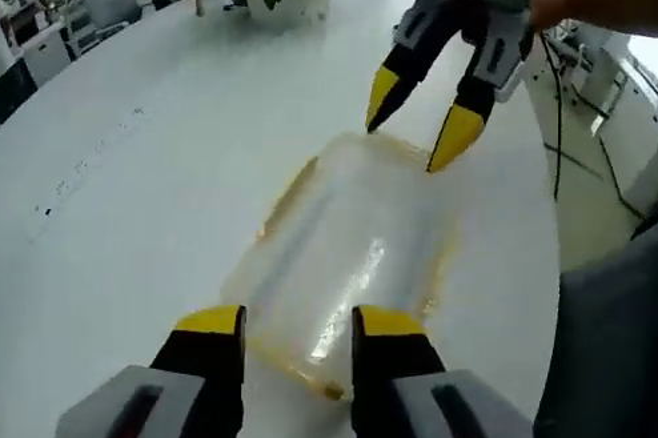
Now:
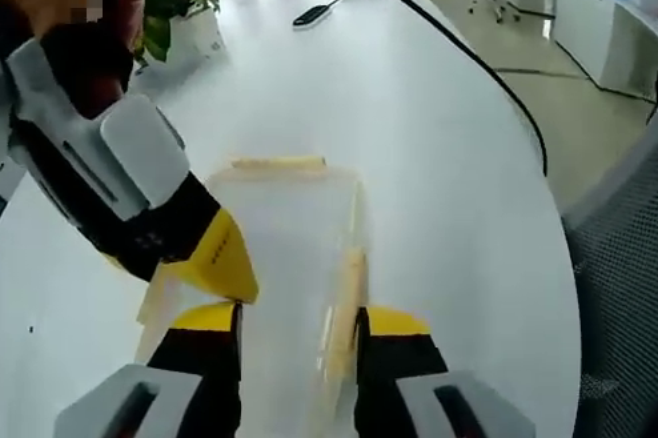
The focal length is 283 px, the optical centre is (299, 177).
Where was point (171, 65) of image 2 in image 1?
[274, 16]
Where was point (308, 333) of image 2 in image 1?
[364, 288]
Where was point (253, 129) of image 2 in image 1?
[347, 106]
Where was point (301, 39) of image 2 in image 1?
hidden
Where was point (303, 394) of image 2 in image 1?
[345, 339]
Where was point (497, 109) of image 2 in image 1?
[540, 176]
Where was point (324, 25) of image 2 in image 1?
hidden
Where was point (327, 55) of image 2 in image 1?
hidden
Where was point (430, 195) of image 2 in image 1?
[478, 217]
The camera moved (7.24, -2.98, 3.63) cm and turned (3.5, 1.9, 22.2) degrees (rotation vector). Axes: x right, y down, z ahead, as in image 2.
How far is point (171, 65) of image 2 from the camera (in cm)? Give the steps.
Match in image 1: (274, 16)
Lens distortion: too large to triangulate
Estimated depth: about 51.4 cm
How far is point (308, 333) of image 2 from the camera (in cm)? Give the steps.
Match in image 1: (364, 288)
Lens distortion: too large to triangulate
Estimated depth: about 17.4 cm
